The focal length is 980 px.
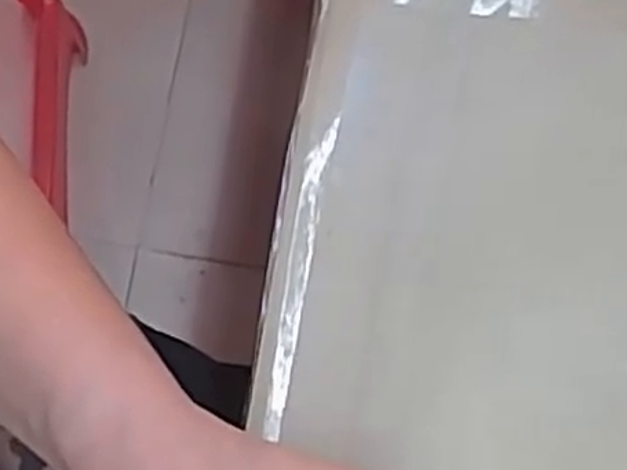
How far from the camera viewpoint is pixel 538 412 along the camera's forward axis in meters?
0.310

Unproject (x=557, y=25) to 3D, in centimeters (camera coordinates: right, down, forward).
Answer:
(8.4, -7.2, 35.6)

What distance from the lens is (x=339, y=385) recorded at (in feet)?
1.011

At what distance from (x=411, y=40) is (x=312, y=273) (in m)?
0.090

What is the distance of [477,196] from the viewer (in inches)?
12.86

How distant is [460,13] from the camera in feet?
1.162

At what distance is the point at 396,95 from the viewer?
341mm

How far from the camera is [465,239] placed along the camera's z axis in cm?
32.3

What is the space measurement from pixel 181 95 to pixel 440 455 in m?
1.065

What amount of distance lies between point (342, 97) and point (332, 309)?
0.075m

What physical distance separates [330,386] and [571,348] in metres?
0.077

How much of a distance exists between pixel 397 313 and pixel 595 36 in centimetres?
12.2

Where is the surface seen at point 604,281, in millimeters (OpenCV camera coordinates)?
(93, 16, 323)

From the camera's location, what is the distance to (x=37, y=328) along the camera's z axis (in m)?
0.280

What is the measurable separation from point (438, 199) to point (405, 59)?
5.3 cm

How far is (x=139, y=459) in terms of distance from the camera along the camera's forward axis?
255 mm

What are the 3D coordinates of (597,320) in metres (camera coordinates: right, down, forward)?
(0.090, 0.028, 0.320)

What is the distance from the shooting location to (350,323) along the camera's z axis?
12.47 inches
